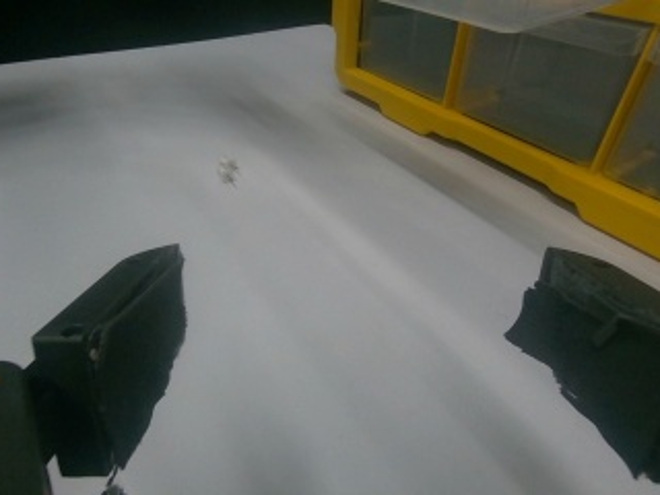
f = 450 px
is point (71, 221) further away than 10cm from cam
Yep
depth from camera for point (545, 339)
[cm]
8.9
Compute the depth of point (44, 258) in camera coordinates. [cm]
23.8
